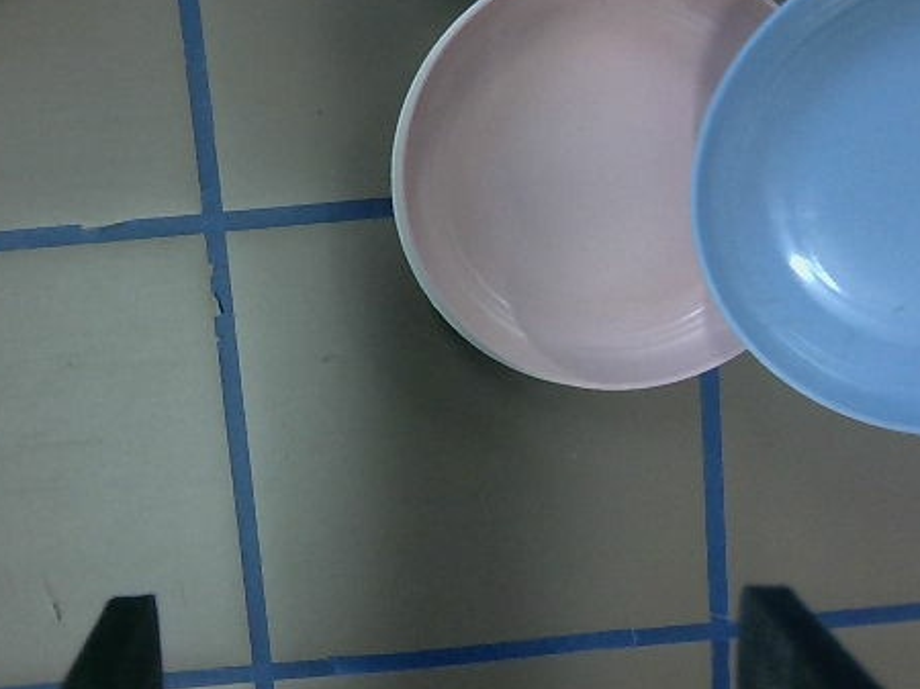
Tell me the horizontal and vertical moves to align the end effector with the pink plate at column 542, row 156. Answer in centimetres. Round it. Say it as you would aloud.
right by seven centimetres; up by eight centimetres
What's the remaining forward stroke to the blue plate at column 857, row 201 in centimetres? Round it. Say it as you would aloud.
twenty-six centimetres
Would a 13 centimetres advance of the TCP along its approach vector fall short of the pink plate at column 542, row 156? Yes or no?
yes
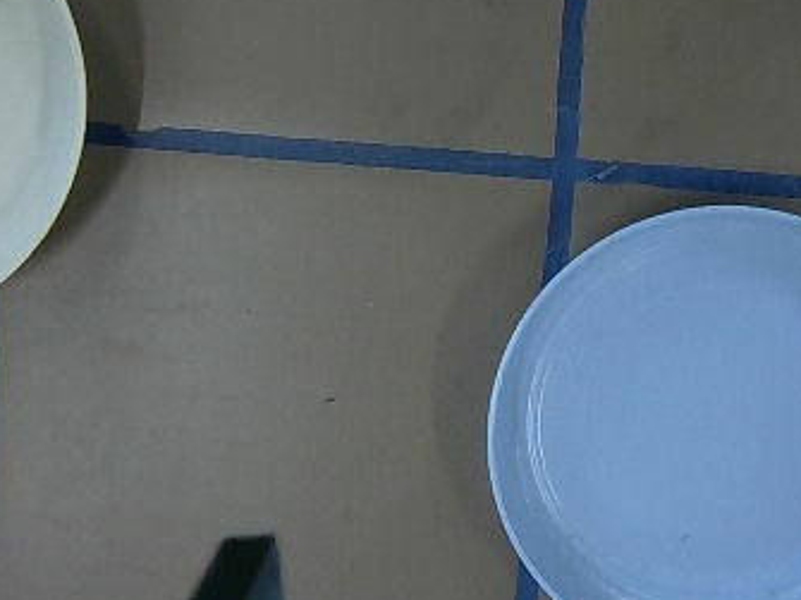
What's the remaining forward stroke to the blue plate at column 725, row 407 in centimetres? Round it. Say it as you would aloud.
thirty-three centimetres
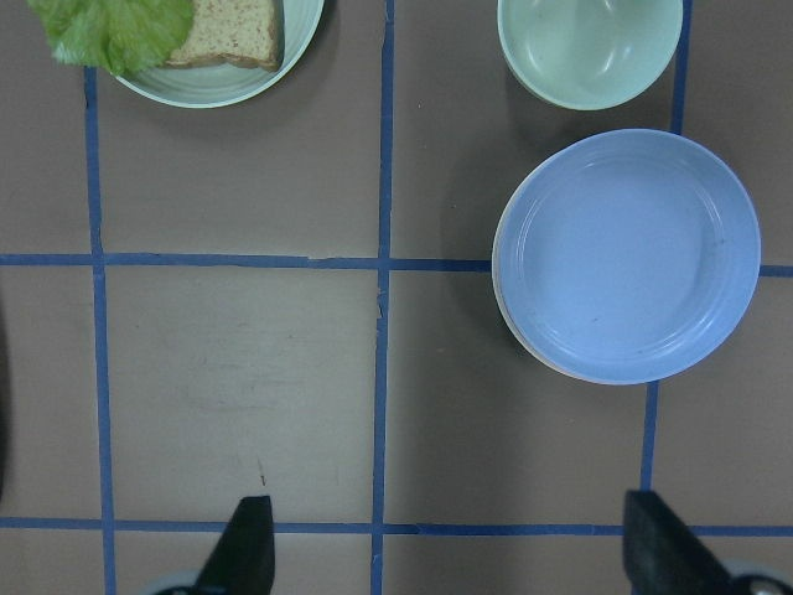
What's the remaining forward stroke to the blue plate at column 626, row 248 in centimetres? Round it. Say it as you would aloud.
thirty-four centimetres
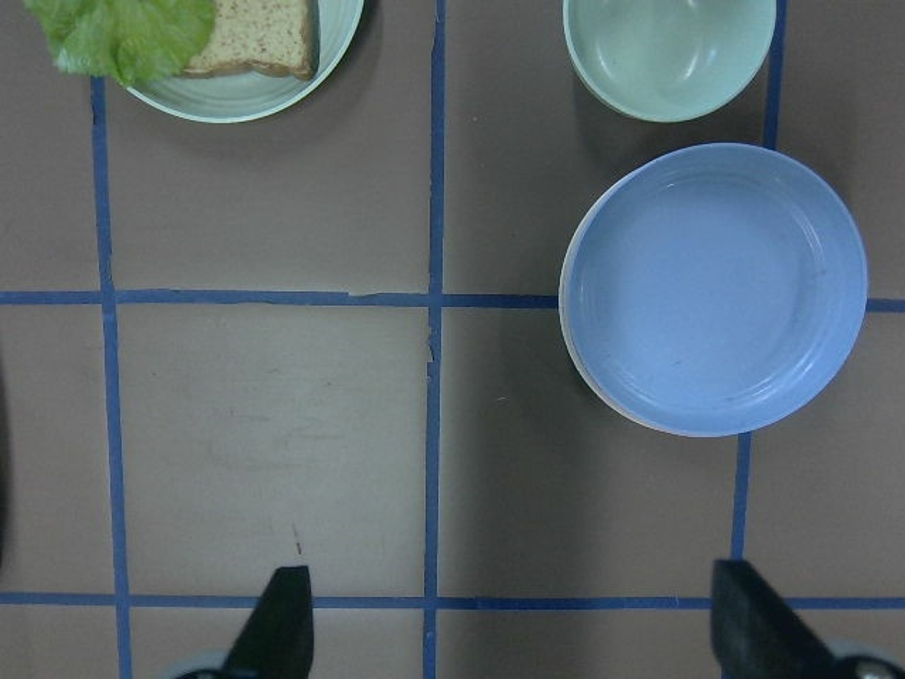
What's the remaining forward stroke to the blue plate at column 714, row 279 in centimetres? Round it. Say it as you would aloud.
thirty-four centimetres
